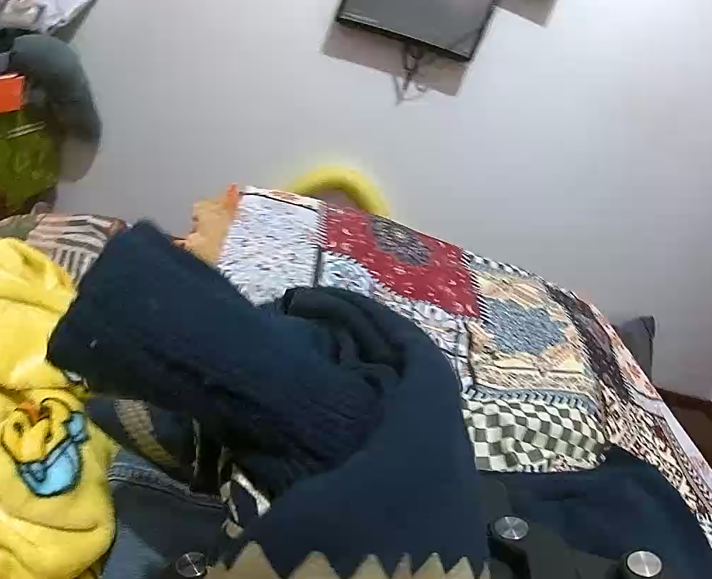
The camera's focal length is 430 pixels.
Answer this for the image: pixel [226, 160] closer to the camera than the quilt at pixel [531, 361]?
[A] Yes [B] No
B
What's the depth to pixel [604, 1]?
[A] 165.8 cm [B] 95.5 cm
B
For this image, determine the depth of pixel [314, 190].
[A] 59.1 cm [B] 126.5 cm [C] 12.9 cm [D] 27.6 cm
B
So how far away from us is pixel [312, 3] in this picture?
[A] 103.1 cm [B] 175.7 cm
A
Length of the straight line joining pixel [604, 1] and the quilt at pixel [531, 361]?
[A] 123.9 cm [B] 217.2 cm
A
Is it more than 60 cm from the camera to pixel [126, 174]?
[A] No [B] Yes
B
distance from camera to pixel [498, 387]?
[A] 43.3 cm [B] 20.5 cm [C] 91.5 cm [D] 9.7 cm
A
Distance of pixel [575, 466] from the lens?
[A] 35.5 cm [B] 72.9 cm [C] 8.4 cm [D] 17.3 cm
A
